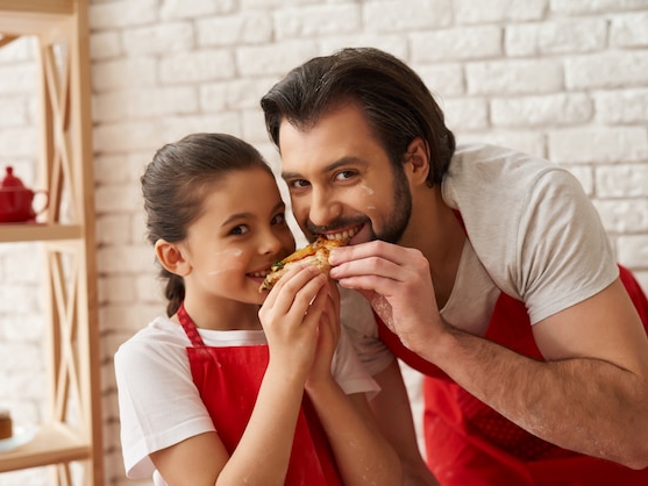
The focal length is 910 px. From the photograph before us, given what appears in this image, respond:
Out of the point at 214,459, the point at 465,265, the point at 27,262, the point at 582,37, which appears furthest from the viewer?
the point at 27,262

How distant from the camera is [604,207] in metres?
2.52

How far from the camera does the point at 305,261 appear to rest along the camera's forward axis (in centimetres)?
175

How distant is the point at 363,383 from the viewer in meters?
1.96

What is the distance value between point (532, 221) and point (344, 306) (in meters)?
0.49

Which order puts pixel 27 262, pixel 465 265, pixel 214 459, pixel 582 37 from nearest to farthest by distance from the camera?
pixel 214 459
pixel 465 265
pixel 582 37
pixel 27 262

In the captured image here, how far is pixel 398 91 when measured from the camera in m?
1.96

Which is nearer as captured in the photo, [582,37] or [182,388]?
[182,388]

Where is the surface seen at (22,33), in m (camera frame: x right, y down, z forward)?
(-0.86, -0.60, 2.61)

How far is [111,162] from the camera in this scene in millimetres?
3054

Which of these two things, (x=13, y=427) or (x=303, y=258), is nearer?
(x=303, y=258)

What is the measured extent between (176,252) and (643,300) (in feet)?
3.79

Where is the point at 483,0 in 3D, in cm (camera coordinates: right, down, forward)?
(45, -69, 258)

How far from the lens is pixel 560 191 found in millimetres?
1929

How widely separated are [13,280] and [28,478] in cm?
72

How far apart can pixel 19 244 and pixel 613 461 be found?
215cm

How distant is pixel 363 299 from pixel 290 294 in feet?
1.49

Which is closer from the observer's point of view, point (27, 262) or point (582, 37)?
point (582, 37)

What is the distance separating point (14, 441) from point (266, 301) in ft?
3.57

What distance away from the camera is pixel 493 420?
225 cm

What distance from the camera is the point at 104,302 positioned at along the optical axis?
122 inches

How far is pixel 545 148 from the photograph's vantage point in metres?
2.56

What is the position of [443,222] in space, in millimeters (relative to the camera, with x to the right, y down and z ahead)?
(276, -47, 2086)
